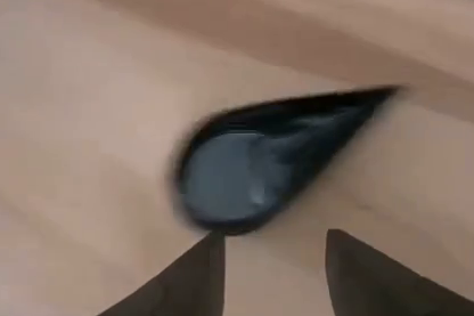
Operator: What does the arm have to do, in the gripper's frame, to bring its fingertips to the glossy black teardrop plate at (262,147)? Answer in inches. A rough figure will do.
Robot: 0in left, 1in up and 2in forward
